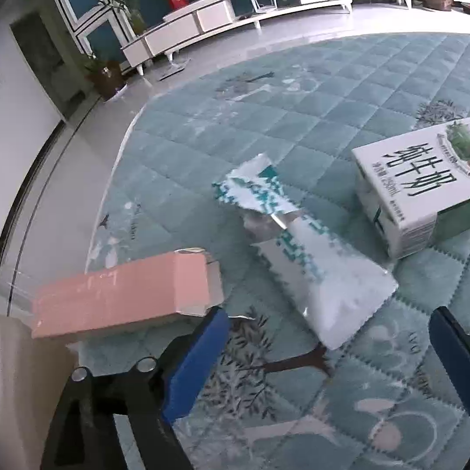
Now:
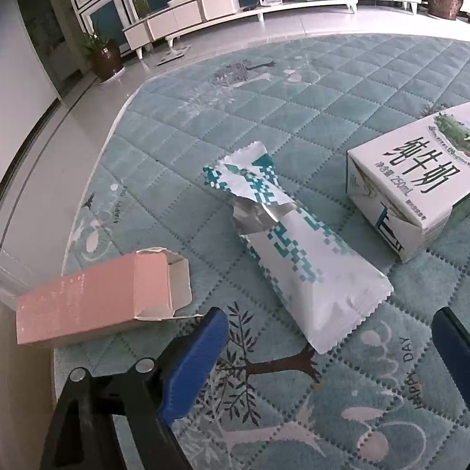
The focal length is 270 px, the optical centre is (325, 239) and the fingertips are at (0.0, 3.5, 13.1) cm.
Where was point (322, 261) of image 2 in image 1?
[328, 263]
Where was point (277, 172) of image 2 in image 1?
[283, 182]
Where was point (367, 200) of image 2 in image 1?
[368, 200]
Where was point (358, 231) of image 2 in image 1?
[362, 232]
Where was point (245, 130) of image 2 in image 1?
[250, 143]
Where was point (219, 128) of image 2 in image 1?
[225, 142]
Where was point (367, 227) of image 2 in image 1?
[370, 227]
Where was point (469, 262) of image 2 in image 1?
out of view
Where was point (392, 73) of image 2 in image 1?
[389, 74]
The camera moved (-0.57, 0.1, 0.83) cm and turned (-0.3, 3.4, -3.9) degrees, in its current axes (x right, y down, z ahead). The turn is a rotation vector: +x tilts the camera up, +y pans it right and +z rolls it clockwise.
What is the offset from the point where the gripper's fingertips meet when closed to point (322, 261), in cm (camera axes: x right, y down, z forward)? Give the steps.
Match in image 1: (328, 263)
Lens distortion: small
Without the rotation = (328, 263) rotated by (0.3, -3.4, 3.9) degrees = (310, 261)
Disparity in x = 310 − 322 = -12 px
Pixels from centre = 310 − 325 = -15 px
Depth = (focal length × move right − pixels from centre × move ahead) / disparity = (270 × (-0.57) − (-15) × 0.83) / (-12) = (-153.9 − (-12.45)) / (-12) = -141.45 / (-12) = 11.8 cm
Right of the camera = (x − centre x) × depth / focal length = (322 − 325) × 11.8 / 270 = -0.1 cm
Down from the camera = (y − centre y) × depth / focal length = (261 − 239) × 11.8 / 270 = 1.0 cm
Offset = (right, down, depth) − fingertips = (-0.1, 1.0, 11.8) − (0.0, 3.5, 13.1) = (-0.1, -2.5, -1.3) cm
Would the fingertips close on that exact spot? no
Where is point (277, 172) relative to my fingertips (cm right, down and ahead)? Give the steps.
Match in image 1: (283, 182)
Lens distortion: small
Without the rotation = (283, 182) rotated by (0.3, -3.4, 3.9) degrees = (270, 177)
Disparity in x = 270 − 277 = -7 px, too small to triangulate
Depth ≈ 17.6 cm
Right of the camera ≈ -3.2 cm
Down from the camera ≈ -4.5 cm
Offset = (right, down, depth) − fingertips = (-3.2, -4.5, 17.6) − (0.0, 3.5, 13.1) = (-3.2, -8.0, 4.5) cm
Would the fingertips close on that exact spot? no
